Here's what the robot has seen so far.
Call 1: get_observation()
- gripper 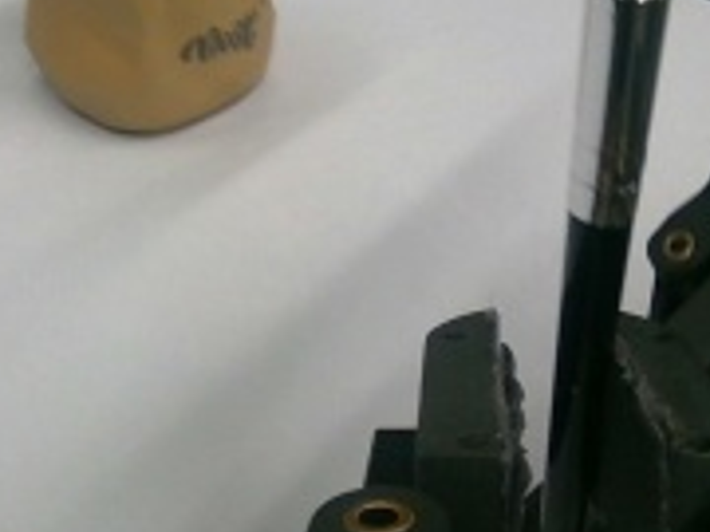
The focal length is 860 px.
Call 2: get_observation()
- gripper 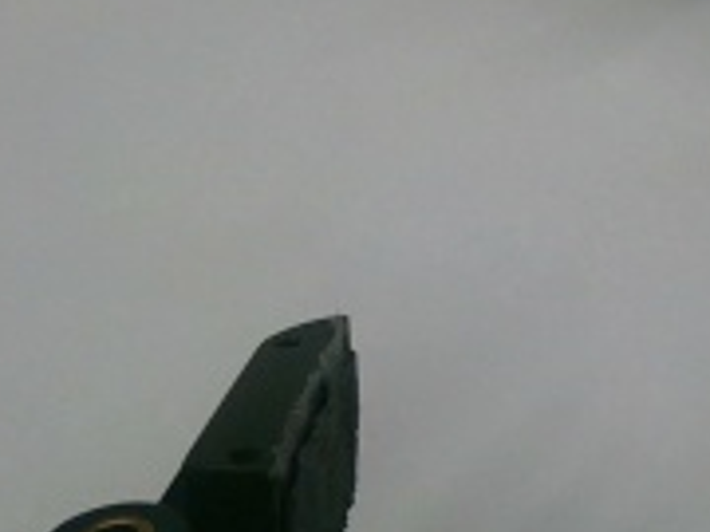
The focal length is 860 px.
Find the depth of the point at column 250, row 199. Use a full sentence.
Relative to the camera, the point at column 250, row 199 sits at a depth of 24.5 cm.

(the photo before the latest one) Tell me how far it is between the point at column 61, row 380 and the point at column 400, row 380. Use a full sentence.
The direct distance between the point at column 61, row 380 and the point at column 400, row 380 works out to 9.5 cm.

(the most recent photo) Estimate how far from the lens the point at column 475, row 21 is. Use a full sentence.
The picture puts the point at column 475, row 21 at a depth of 30.8 cm.

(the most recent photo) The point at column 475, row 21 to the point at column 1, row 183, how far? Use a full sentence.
The point at column 1, row 183 lies at a distance from the point at column 475, row 21 of about 16.4 cm.

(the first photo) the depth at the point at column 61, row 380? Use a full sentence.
The estimated depth of the point at column 61, row 380 from the camera is 24.6 cm.

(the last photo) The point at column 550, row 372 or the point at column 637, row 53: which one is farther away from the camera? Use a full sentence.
Seen from the camera, of the point at column 550, row 372 and the point at column 637, row 53 the further one is the point at column 637, row 53.

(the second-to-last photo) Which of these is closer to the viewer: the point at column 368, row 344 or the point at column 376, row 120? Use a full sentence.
Comparing the point at column 368, row 344 with the point at column 376, row 120, the nearer to the camera is the point at column 368, row 344.

